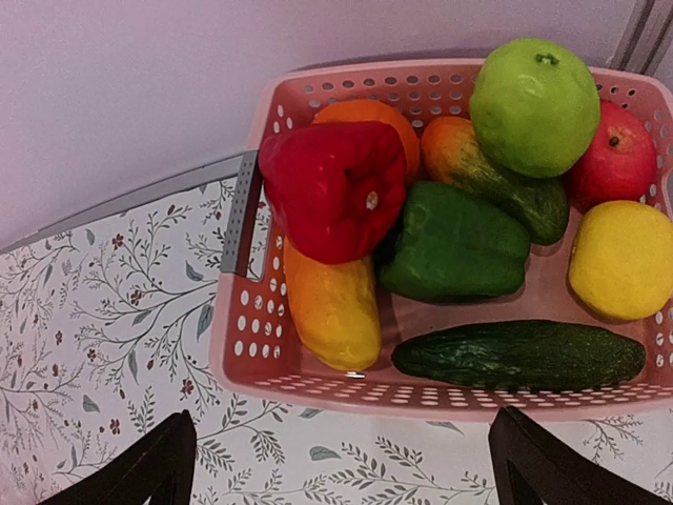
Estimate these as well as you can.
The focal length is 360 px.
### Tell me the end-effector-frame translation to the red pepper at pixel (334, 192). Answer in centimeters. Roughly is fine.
left 0 centimetres, then up 4 centimetres, then forward 9 centimetres

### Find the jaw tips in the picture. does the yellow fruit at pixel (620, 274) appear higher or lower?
higher

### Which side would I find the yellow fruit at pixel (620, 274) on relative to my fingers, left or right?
right

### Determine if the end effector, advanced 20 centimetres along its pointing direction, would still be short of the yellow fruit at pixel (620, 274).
no

